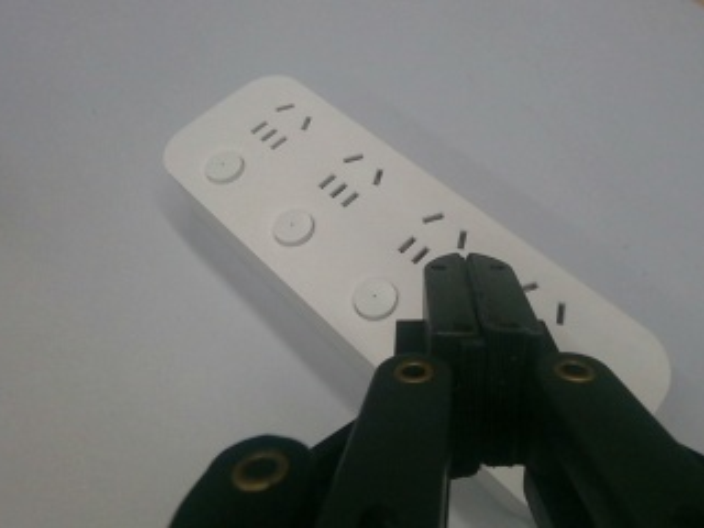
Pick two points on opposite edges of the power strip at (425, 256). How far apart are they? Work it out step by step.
Real span ≈ 6.8 cm
Edges: (354, 357), (465, 201)
Span in pixels = √((465 − 354)² + (357 − 201)²) = 191 px
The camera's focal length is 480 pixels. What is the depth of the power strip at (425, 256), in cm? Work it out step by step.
Distance = focal length × real span / span in pixels = 480 × 6.8 / 191 = 17.1 cm
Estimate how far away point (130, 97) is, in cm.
25.0
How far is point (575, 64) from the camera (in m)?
0.249
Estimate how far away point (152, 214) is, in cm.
21.5
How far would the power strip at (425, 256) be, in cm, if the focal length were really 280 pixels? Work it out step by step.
Distance = focal length × real span / span in pixels = 280 × 6.8 / 191 = 10.0 cm
